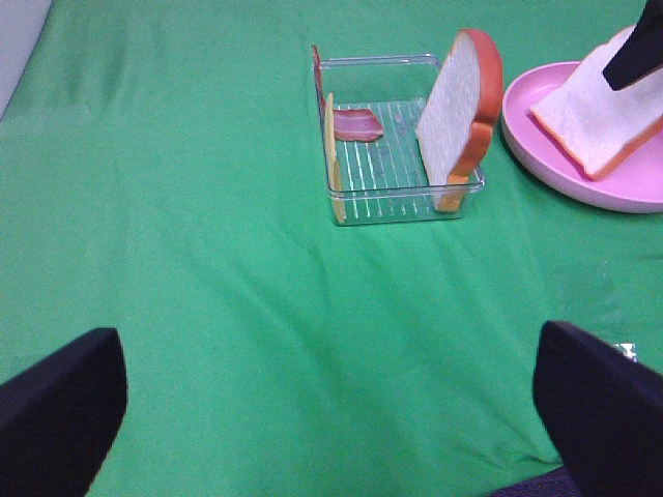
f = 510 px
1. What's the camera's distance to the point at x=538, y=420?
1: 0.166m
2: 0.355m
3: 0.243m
2
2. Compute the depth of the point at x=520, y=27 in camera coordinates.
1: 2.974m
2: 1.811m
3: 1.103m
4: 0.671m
4
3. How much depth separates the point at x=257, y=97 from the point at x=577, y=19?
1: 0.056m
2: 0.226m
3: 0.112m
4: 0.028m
3
